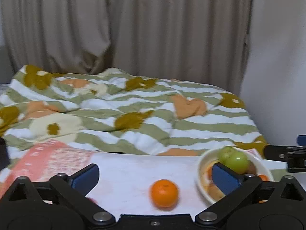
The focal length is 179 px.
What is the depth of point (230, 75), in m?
1.418
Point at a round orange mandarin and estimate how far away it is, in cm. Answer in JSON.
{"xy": [164, 193], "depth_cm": 31.8}
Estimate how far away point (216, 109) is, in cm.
101.4
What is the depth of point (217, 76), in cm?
147.4
